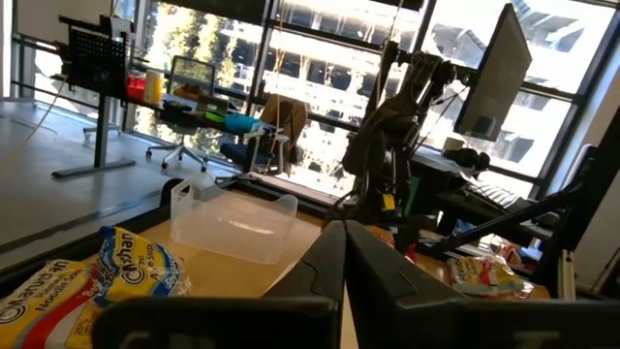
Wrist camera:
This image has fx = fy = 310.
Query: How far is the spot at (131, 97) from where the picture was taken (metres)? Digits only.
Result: 2.12
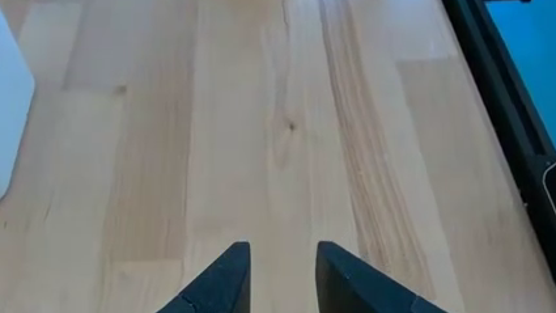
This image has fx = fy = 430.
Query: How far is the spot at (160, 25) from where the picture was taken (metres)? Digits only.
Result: 0.33
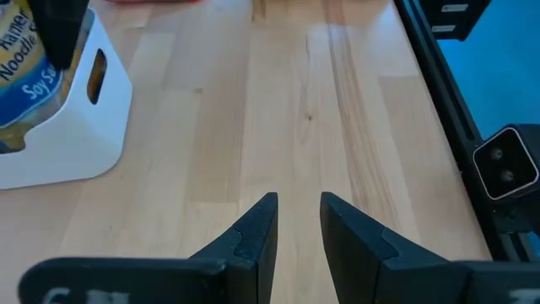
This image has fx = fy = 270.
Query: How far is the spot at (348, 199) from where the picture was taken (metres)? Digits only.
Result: 0.23
